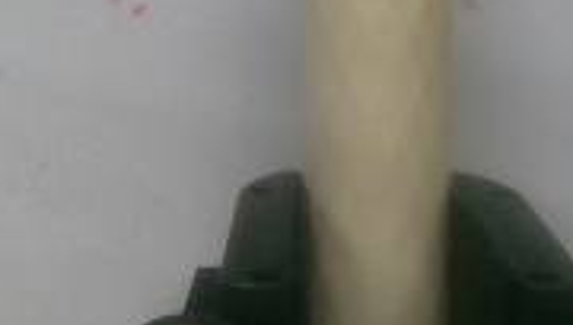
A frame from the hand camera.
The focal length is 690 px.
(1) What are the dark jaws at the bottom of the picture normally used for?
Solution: Gripping and holding things
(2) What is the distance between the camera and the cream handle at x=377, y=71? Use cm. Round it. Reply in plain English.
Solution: The distance between the lens and the cream handle at x=377, y=71 is 9 cm.
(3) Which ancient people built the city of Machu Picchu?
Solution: The Inca
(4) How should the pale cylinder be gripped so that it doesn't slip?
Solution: Close on it evenly from both sides, with enough pressure to keep it from rolling or twisting.
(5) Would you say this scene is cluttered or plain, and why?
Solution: It is quite plain. Apart from the cream cylinder and the black parts on either side of it, there is mostly an empty whitish surface. A few small reddish marks show near the top.
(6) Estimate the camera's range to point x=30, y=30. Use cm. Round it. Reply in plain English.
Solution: Point x=30, y=30 is at a depth of 15 cm.
